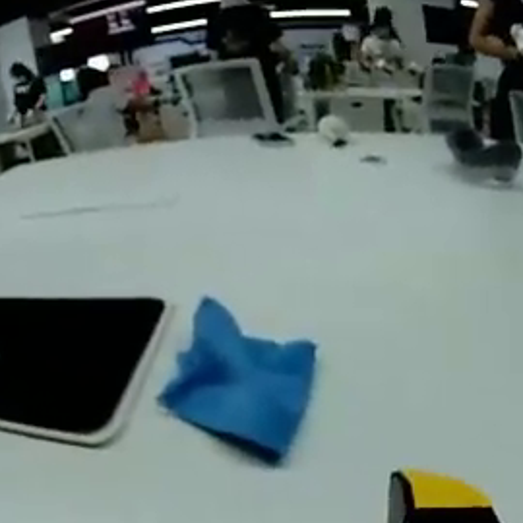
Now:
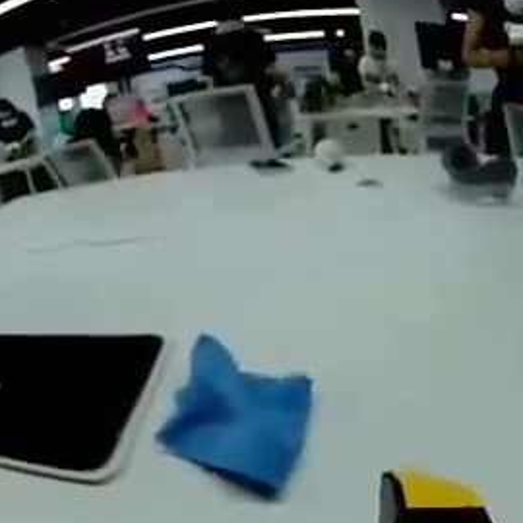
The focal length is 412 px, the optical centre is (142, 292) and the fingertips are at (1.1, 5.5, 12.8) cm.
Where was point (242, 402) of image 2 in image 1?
[245, 365]
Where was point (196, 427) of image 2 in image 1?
[198, 389]
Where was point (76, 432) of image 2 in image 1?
[76, 395]
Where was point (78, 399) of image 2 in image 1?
[78, 362]
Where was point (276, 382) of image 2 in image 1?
[279, 347]
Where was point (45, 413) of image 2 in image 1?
[44, 376]
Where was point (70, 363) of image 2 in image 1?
[70, 326]
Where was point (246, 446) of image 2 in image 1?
[250, 410]
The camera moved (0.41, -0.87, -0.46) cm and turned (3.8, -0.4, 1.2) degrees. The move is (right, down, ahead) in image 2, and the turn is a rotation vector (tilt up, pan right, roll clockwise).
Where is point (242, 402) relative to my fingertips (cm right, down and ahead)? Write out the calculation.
Same point in image 1: (245, 365)
Lens distortion: too large to triangulate
Depth ≈ 24.7 cm
Right of the camera ≈ 6.3 cm
Down from the camera ≈ 6.9 cm
From the fingertips = (right, down, depth) − fingertips = (6.3, 6.9, 24.7) − (1.1, 5.5, 12.8) = (5.2, 1.4, 11.9) cm
Between the fingers? no
